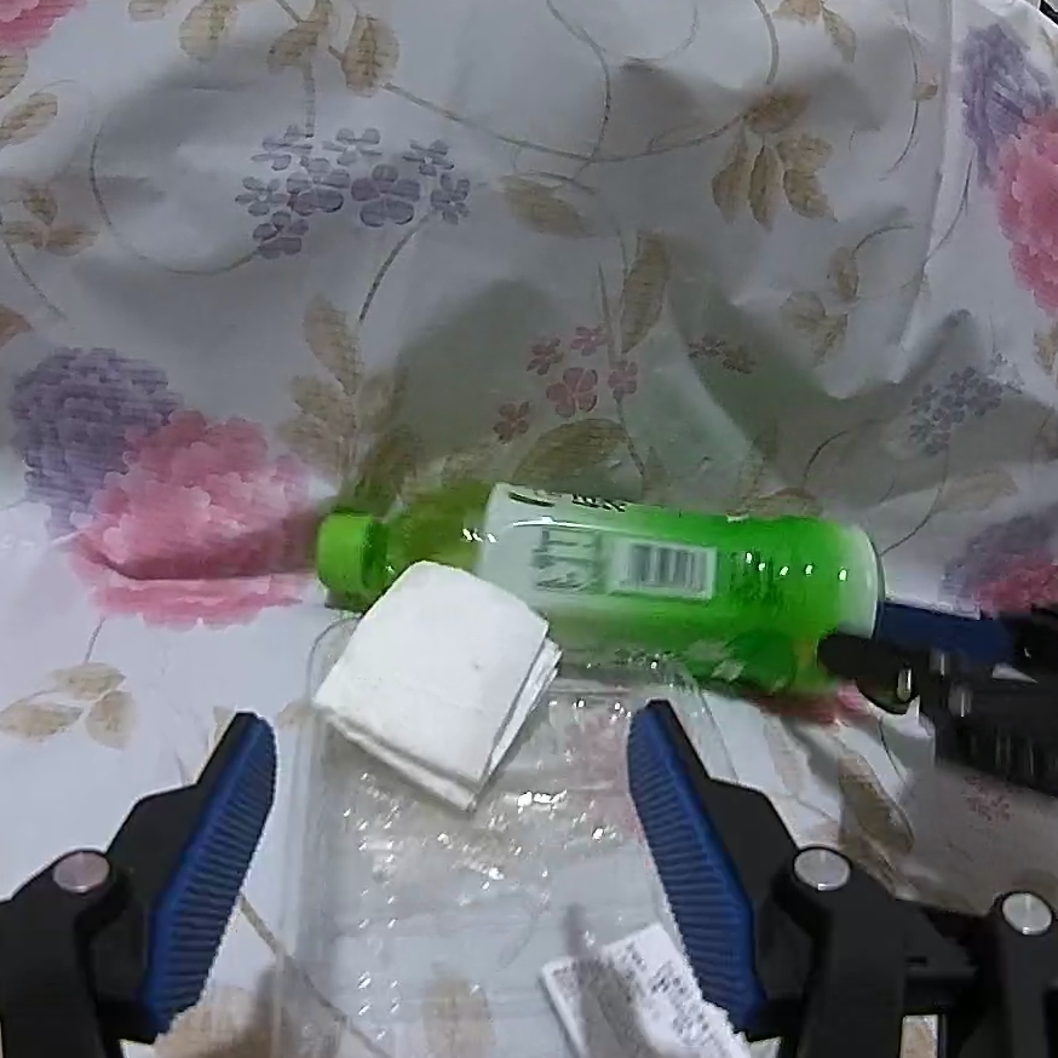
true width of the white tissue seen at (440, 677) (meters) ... 0.058
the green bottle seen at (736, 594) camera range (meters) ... 0.248
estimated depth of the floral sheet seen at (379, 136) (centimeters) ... 21.8
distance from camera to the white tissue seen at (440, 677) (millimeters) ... 217
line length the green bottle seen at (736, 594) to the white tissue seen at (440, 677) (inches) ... 4.3
